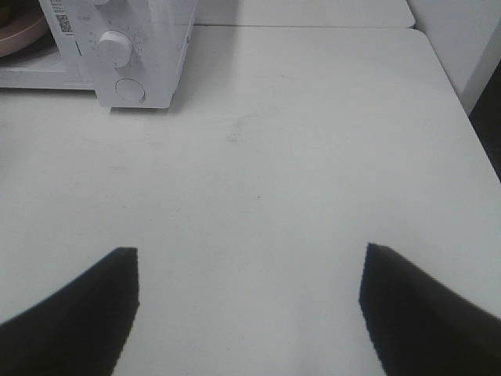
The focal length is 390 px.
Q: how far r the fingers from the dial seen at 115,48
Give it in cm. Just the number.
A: 39.2
